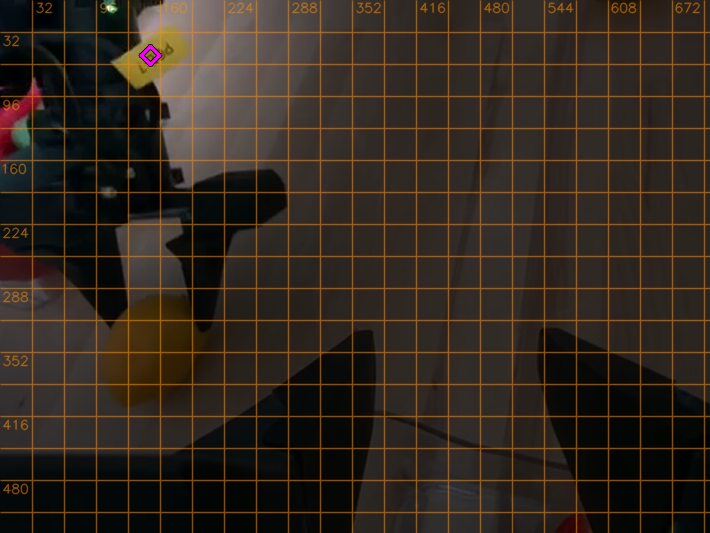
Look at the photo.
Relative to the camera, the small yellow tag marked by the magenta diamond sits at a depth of 26.0 centimetres.
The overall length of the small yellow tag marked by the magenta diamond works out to 3.9 centimetres.
